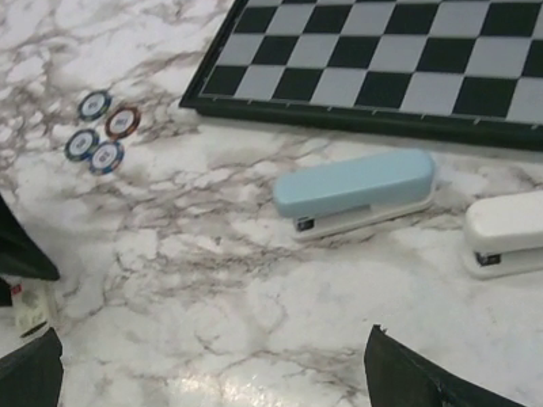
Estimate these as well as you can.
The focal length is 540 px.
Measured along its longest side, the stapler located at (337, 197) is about 101 millimetres.
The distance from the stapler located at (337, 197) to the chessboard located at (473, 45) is 162 millimetres.
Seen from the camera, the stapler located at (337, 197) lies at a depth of 345 millimetres.
